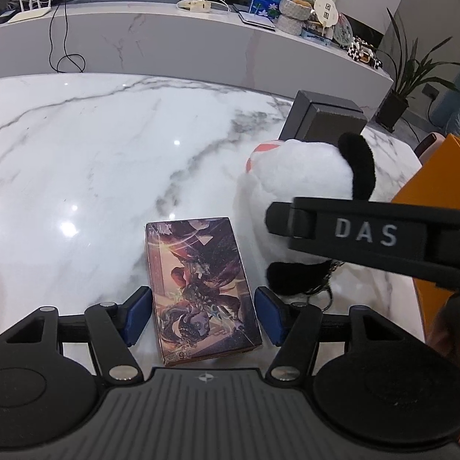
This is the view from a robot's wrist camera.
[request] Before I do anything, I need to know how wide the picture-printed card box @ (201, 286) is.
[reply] Best guess: 2.0 in.
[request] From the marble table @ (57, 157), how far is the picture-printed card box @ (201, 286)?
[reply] 7.1 in
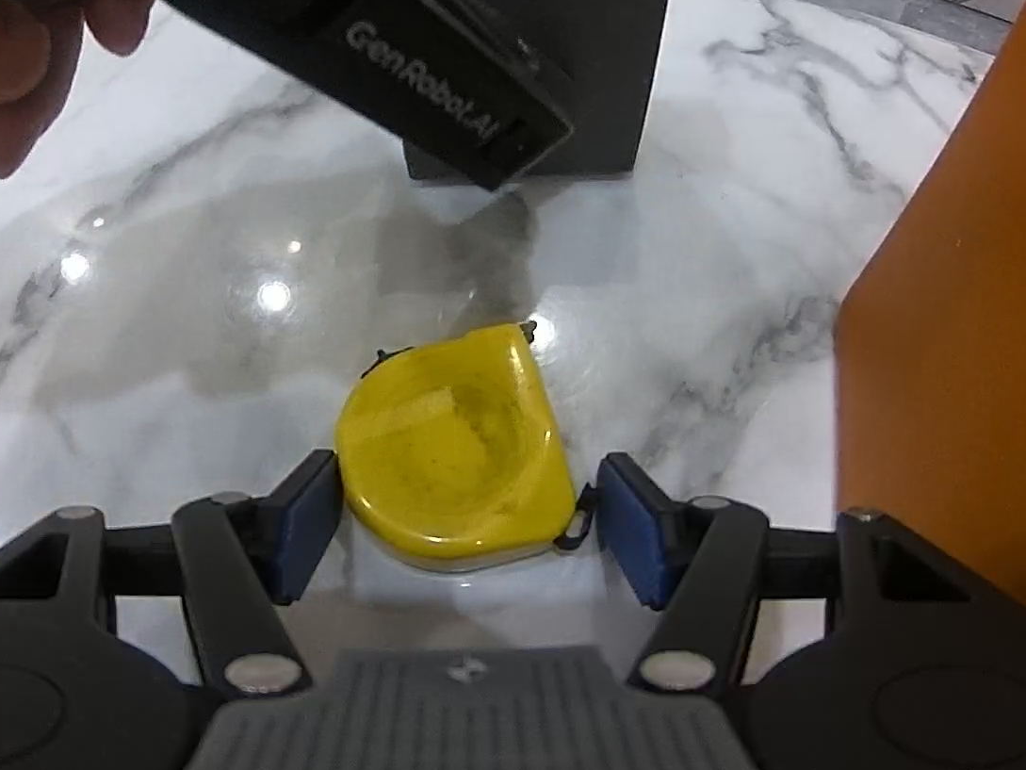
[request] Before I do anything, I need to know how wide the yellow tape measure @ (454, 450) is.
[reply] Best guess: 1.6 in.
